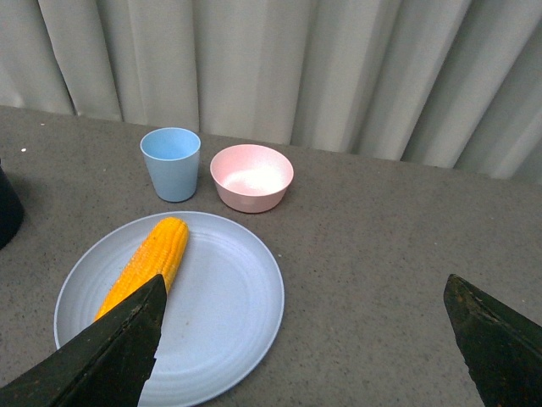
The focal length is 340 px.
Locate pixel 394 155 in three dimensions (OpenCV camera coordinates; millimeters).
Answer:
(232, -98, 636)

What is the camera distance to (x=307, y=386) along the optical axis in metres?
0.319

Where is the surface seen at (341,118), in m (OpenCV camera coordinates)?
(0.123, -0.157, 0.591)

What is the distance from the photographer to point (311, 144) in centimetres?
64.8

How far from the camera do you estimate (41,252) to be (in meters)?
0.398

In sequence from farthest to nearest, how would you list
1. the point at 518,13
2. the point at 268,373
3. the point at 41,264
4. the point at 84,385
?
the point at 518,13, the point at 41,264, the point at 268,373, the point at 84,385

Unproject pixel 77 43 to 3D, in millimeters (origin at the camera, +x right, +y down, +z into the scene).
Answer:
(-298, -252, 513)

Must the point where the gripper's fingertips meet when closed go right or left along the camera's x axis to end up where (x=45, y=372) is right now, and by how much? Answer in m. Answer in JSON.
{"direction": "left", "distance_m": 0.051}

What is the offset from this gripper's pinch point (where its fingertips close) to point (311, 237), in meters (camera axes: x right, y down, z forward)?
(0.047, 0.019, 0.361)

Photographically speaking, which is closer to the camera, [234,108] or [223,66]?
[223,66]

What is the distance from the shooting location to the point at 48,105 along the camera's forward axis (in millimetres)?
612

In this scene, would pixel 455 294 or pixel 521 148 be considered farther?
pixel 521 148

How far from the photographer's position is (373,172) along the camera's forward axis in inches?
23.46

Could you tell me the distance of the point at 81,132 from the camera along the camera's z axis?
0.586 meters

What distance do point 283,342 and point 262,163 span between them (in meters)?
0.283

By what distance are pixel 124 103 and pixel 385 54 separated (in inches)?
18.36

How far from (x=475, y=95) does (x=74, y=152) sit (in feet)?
2.173

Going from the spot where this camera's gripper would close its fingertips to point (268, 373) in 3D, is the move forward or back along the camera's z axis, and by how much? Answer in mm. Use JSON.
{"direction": "forward", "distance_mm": 223}

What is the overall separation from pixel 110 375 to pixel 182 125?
1.946 ft

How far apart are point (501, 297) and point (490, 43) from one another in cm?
36.8

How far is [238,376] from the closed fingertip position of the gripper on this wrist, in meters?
0.231

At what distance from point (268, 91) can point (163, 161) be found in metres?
0.234

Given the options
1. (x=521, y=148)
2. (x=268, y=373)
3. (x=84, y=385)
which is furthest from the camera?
(x=521, y=148)

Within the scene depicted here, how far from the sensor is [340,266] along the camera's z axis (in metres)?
0.429

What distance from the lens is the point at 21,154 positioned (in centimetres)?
52.6

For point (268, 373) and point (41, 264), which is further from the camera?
point (41, 264)

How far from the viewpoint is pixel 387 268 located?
17.13 inches
